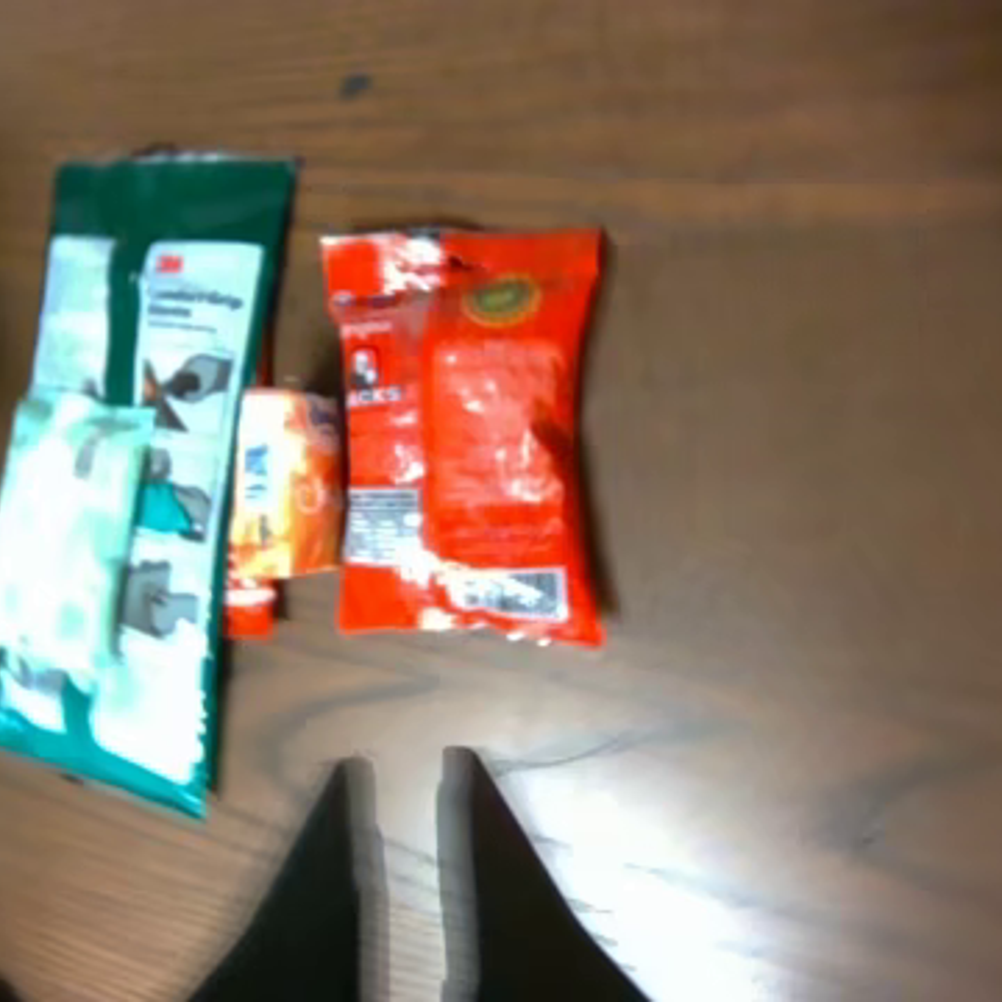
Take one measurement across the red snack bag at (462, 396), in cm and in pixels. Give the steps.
True span: about 15.4 cm
Edges: (461, 235), (464, 627)
Apparent span = sqrt((464 - 461)^2 + (627 - 235)^2) = 392 px
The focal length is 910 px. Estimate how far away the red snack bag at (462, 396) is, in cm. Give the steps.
Distance = focal length * true span / apparent span = 910 * 15.4 / 392 = 35.8 cm
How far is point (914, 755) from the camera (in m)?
0.308
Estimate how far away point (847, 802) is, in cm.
31.6
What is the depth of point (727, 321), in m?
0.331
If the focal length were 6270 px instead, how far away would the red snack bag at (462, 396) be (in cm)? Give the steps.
Distance = focal length * true span / apparent span = 6270 * 15.4 / 392 = 246.3 cm
